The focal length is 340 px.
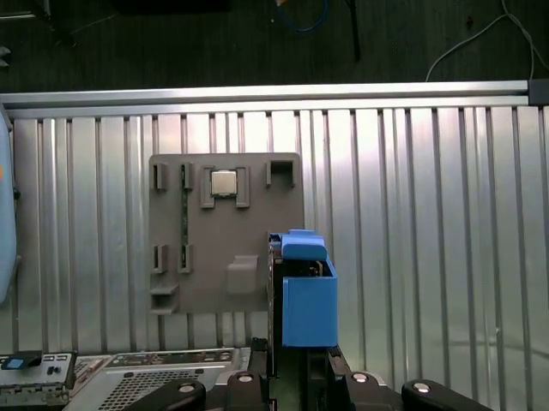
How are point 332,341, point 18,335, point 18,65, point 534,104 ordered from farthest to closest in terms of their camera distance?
point 18,65 → point 534,104 → point 18,335 → point 332,341

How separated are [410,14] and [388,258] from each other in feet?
4.122

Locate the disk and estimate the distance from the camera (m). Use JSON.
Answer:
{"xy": [303, 295], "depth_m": 0.123}

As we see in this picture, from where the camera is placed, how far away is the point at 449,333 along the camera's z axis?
47.5cm

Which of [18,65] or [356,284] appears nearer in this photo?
[356,284]

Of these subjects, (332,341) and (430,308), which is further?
(430,308)

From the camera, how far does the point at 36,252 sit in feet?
1.502

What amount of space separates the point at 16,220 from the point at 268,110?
376 millimetres

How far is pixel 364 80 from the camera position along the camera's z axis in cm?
130.3

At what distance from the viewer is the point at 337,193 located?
47.4 centimetres

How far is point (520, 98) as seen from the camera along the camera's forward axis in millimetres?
486

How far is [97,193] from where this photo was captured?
1.517 feet

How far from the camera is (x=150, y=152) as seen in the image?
46.5 cm

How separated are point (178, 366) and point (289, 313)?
340 millimetres

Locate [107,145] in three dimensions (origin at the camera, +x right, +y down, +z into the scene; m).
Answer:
(-0.230, -0.087, 0.464)

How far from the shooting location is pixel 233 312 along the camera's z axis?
466mm

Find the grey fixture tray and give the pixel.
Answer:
(224, 282)

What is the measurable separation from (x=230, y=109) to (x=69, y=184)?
244 millimetres

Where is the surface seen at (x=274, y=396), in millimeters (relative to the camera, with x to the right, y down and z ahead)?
(0, 72, 129)
